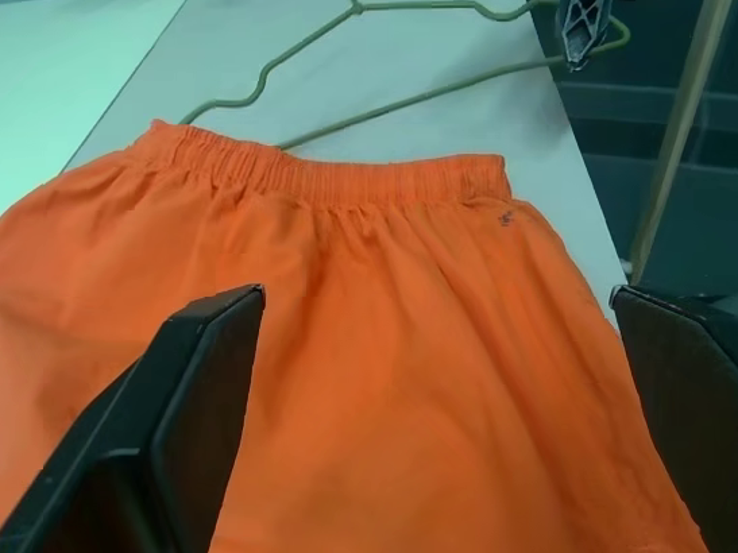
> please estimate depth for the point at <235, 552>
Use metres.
About 0.182 m
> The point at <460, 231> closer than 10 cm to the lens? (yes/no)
No
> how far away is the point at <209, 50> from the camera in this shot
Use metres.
About 0.505 m
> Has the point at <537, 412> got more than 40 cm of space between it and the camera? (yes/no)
No
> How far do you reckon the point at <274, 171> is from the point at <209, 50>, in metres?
About 0.261 m
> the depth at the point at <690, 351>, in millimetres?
About 78 mm
